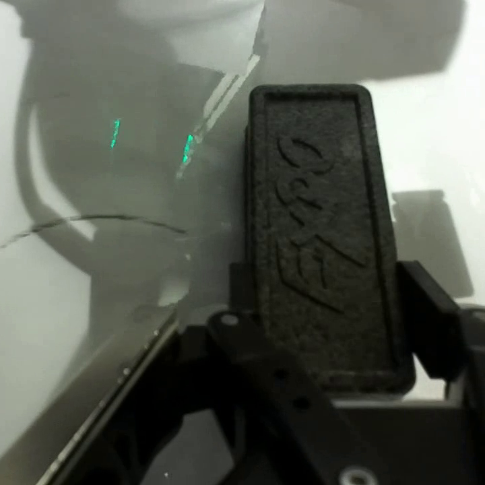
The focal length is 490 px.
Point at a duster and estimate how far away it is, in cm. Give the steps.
Location: (330, 236)
Edges: (246, 251), (392, 230)
Size in pixels = √((392 - 246)² + (251 - 230)²) = 148 px
Actual size ≈ 4.7 cm
Depth = focal length · actual size / size in pixels = 490 · 4.7 / 148 = 15.6 cm
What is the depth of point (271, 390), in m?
0.090
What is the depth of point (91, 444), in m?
0.083
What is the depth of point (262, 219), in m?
0.158
